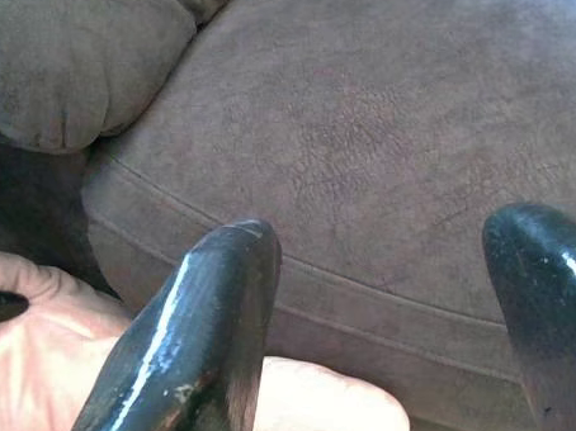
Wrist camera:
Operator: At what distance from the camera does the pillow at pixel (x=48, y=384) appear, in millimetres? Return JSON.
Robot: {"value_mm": 360}
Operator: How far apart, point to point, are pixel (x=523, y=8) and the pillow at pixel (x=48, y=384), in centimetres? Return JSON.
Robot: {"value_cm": 41.7}
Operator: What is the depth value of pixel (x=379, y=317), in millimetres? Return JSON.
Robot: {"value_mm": 300}
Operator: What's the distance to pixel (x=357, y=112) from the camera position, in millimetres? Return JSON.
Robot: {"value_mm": 305}
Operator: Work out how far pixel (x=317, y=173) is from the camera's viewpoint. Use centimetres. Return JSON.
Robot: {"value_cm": 29.6}
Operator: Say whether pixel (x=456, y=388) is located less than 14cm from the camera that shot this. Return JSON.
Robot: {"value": false}
